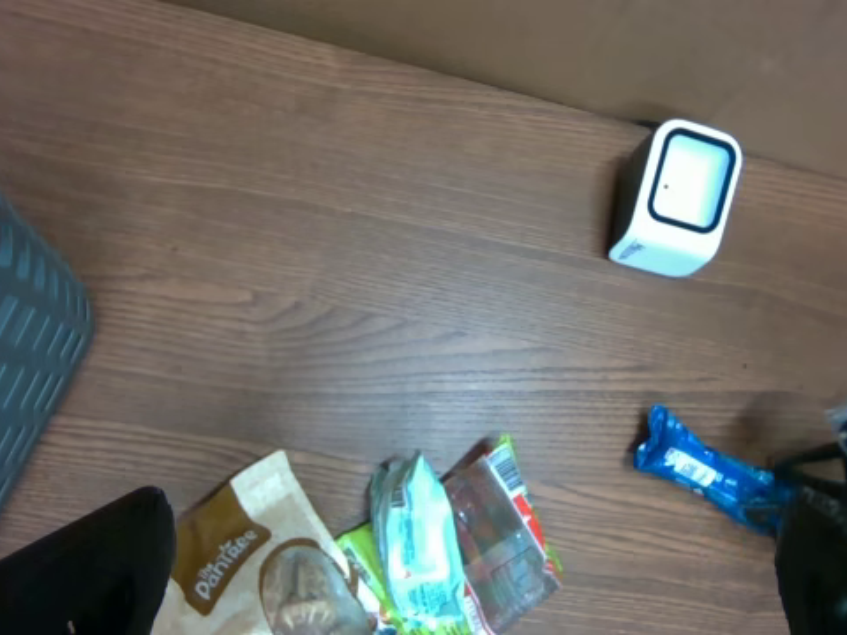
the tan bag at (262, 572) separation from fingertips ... 0.37 meters
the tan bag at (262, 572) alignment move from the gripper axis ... 0.14 meters to the left, 0.27 meters down
